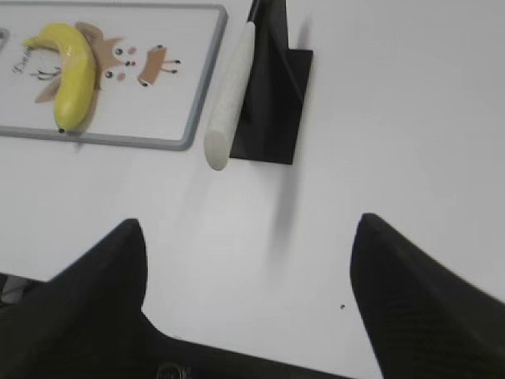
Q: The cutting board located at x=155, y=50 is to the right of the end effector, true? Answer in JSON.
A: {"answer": false}
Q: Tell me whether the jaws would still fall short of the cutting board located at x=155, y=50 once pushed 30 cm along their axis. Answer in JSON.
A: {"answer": true}
